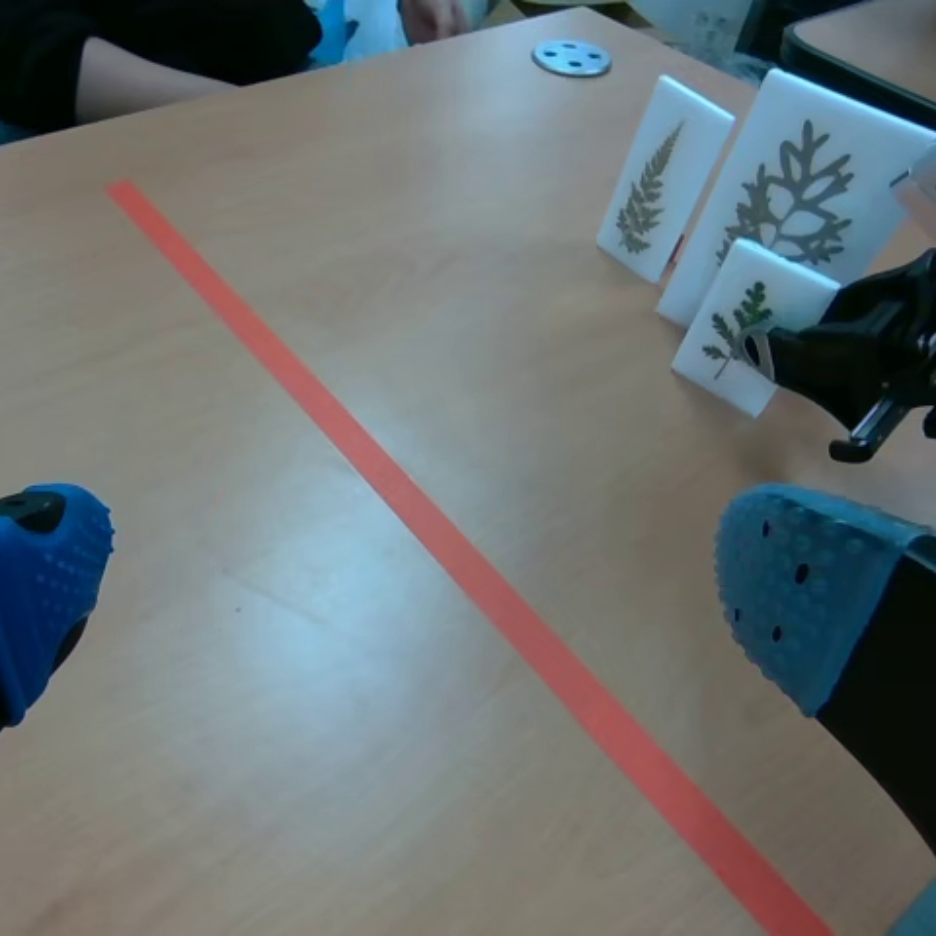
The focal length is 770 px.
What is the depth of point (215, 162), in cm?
57.7
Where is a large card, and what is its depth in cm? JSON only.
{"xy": [794, 186], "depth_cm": 39.9}
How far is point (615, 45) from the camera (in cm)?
76.8
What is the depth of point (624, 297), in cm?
50.2
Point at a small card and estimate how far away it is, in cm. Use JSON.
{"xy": [736, 322], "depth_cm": 41.3}
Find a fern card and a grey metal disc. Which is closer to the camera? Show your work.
Fern card: at (658, 180), depth: about 48.2 cm
Grey metal disc: at (572, 55), depth: about 74.1 cm
Depths: 48.2 < 74.1
Closer to the camera: fern card
